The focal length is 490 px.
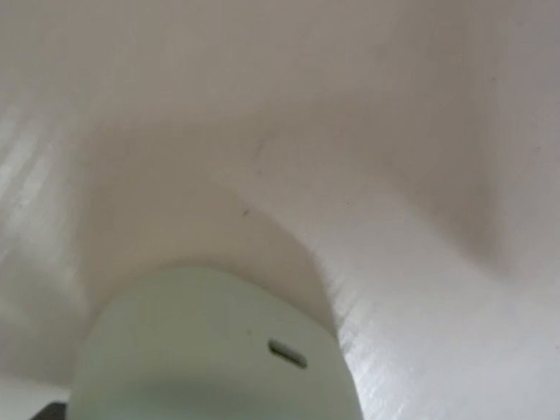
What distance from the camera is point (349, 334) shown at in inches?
4.62

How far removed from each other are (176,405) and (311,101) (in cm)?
5.5

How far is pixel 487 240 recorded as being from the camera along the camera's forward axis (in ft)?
0.369

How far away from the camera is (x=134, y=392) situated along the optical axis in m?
0.082

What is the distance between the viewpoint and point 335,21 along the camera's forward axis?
8.9 centimetres

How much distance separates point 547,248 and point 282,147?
0.070m

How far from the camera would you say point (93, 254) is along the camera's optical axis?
10.2 cm

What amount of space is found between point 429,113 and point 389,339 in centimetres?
5.3

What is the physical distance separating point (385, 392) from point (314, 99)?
0.238 feet

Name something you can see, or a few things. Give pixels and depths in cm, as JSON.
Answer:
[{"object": "mint-green earbud case", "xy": [213, 415], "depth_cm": 8.4}]

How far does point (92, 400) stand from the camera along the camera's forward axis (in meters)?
0.084

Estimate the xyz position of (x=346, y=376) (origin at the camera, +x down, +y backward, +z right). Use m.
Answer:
(0.033, -0.108, 0.015)

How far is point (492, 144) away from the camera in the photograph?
4.05 inches

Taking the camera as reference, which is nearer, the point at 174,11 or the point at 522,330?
the point at 174,11

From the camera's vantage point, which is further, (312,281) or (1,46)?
(312,281)

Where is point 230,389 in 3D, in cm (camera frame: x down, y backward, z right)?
(2.7, -8.5, -0.8)

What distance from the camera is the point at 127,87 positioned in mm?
90
